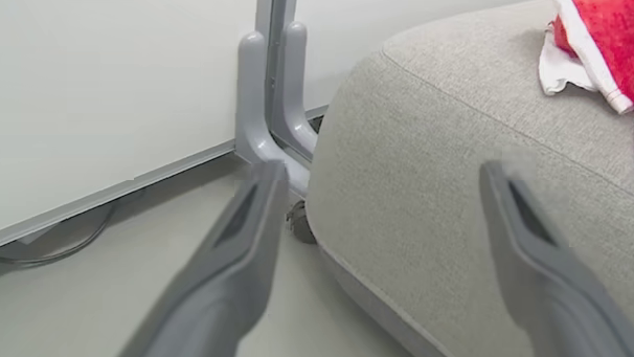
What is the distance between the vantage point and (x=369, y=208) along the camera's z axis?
480 millimetres

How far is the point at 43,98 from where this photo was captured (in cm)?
54.4

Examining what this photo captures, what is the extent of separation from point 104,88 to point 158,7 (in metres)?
0.105

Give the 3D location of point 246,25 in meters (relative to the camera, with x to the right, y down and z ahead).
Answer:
(-0.090, -0.198, 0.668)

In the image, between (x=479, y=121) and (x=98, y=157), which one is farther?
(x=98, y=157)

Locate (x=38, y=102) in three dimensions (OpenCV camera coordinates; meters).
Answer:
(-0.272, -0.077, 0.542)

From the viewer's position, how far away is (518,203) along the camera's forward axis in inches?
3.37

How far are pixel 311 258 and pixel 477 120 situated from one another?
1.247ft

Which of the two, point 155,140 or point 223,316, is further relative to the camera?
point 155,140

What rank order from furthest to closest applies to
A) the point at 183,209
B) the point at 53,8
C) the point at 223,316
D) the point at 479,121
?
the point at 183,209
the point at 53,8
the point at 479,121
the point at 223,316

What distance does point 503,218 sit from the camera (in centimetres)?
8.3

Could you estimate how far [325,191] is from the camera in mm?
533

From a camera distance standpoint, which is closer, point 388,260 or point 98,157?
point 388,260

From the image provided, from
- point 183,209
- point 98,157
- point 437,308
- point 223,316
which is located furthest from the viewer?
point 183,209

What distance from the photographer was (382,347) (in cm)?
61.0

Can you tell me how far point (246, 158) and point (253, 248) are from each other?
69.7cm

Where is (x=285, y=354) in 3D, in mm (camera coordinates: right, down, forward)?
(-33, 195, 595)

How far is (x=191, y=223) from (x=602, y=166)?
21.87 inches

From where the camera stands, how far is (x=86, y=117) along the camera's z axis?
0.586 meters

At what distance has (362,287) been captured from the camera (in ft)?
1.775

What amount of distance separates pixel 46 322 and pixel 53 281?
0.189ft

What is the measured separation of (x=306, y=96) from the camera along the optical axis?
0.837 metres

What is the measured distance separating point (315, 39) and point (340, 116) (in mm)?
316
